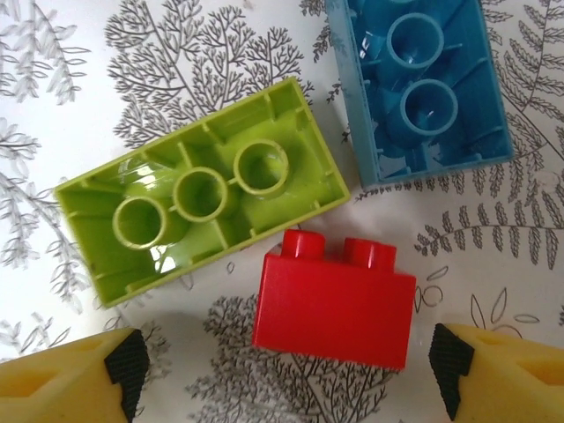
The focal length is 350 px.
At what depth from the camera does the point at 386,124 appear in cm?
9.2

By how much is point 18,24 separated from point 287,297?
11.9cm

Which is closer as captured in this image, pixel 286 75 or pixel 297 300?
pixel 297 300

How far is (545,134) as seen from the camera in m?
0.10

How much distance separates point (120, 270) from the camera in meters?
0.09

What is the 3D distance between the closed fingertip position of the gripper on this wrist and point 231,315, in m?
0.02

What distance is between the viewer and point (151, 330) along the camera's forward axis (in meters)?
0.10

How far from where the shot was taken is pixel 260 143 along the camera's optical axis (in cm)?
8.1

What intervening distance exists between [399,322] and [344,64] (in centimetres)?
6.6

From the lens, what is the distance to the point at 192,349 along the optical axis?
102 millimetres

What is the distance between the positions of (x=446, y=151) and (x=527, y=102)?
0.102ft

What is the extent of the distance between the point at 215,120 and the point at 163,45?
4.2cm

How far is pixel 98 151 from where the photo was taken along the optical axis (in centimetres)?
10.5

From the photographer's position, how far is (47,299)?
104 mm

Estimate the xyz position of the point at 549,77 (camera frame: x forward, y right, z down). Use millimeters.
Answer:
(99, 77, -39)

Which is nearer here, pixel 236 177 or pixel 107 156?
pixel 236 177

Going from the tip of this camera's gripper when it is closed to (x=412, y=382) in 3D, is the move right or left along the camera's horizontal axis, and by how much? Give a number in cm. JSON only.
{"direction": "right", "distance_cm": 3.6}

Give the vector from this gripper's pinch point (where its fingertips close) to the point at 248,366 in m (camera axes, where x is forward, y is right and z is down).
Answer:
(0.008, -0.012, 0.010)

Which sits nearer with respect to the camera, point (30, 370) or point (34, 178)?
point (30, 370)

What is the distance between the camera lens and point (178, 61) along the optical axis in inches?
4.11

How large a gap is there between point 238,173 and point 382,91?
47 mm

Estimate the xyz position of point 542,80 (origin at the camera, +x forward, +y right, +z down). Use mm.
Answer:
(99, 75, -38)

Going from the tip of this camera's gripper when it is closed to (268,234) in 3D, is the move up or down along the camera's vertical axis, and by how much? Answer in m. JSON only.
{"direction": "up", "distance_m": 0.030}

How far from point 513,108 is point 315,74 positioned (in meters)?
0.06

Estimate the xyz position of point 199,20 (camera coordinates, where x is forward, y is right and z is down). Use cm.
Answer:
(10.4, -2.6, -5.8)
